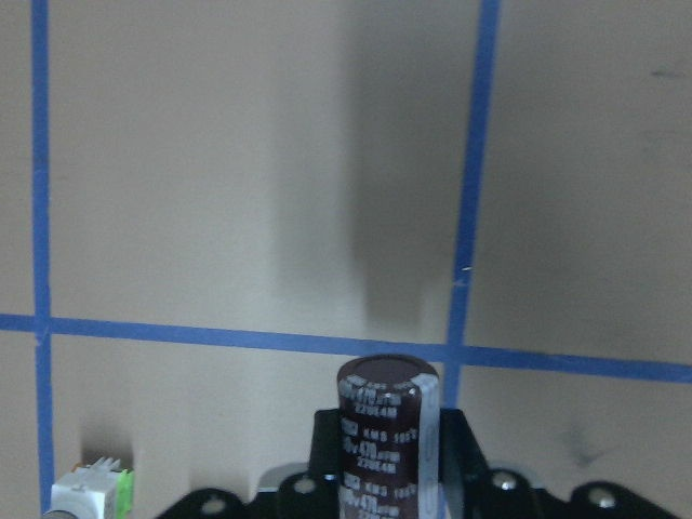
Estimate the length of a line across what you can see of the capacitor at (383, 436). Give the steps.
Physical size ≈ 2.9 cm
Edges: (341, 436), (438, 436)
Size in the image = 438 - 341 = 97 px
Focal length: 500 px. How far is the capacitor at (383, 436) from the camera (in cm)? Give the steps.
Depth = focal length × physical size / size in the image = 500 × 2.9 / 97 = 14.9 cm
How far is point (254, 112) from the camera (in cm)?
25.6
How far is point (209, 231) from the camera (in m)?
0.265
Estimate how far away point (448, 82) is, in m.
0.248
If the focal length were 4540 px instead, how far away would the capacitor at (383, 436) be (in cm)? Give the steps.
Depth = focal length × physical size / size in the image = 4540 × 2.9 / 97 = 135.7 cm
